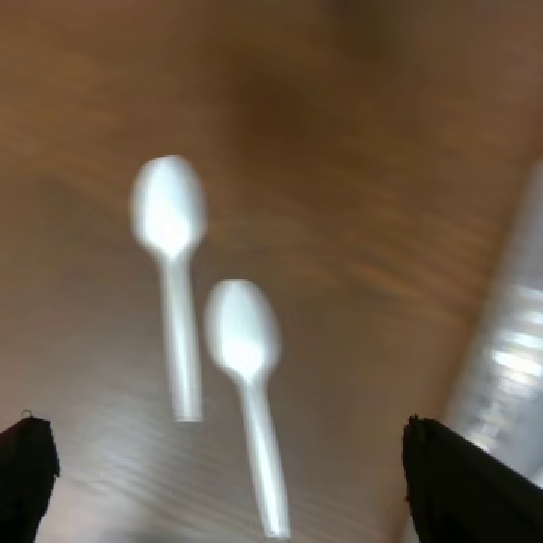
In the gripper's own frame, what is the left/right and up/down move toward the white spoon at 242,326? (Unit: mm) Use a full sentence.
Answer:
To center the white spoon at 242,326 on the tool axis, the gripper moves 12 millimeters right and 97 millimeters down.
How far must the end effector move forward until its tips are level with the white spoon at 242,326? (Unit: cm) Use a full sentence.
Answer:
Along the tool axis, the white spoon at 242,326 sits beyond the tool tip by 19.5 centimeters.
